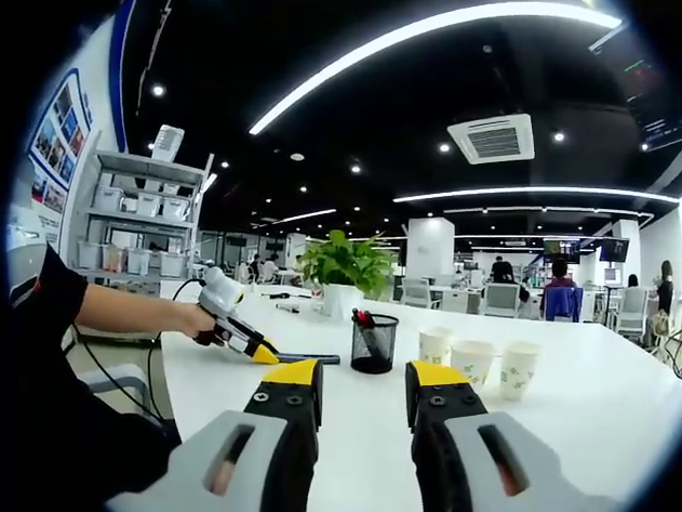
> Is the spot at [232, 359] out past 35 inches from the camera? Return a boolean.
False
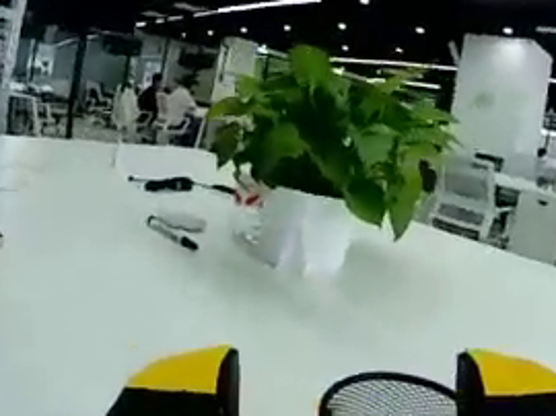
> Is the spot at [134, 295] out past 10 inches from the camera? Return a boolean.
True
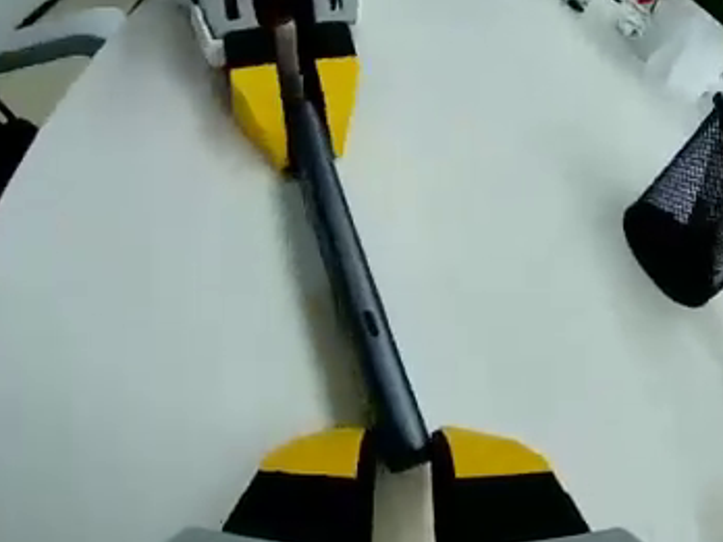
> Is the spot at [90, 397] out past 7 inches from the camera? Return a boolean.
False
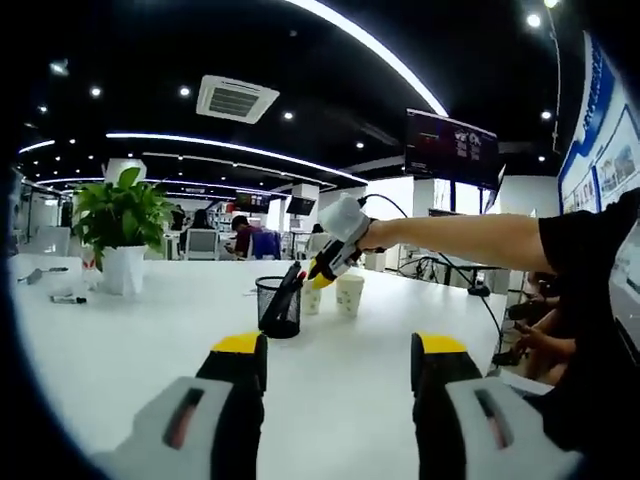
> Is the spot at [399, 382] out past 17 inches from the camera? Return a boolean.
False
